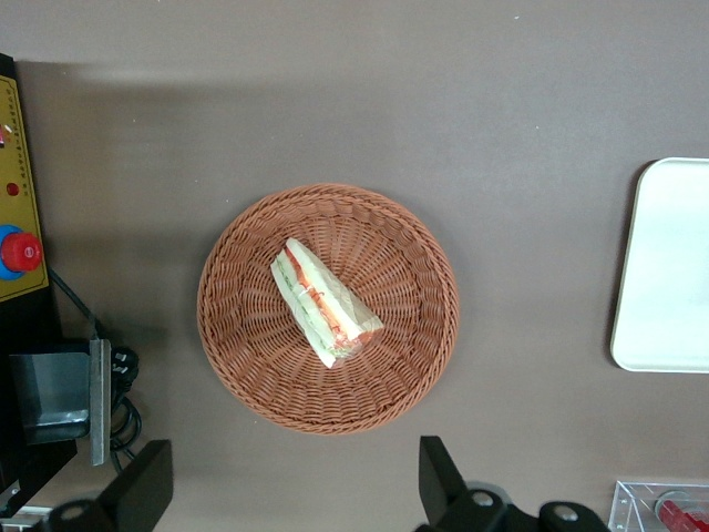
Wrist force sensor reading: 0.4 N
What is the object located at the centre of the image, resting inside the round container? A wrapped sandwich
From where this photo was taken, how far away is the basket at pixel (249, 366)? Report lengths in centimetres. Its depth is about 52 cm.
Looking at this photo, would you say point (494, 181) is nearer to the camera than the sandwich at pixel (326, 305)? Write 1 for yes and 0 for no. 0
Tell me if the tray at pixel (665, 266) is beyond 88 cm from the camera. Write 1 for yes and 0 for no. 0
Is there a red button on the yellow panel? Yes, there is.
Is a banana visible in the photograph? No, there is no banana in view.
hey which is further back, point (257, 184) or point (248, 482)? Point (248, 482) is farther.
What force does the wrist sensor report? 0.4 N
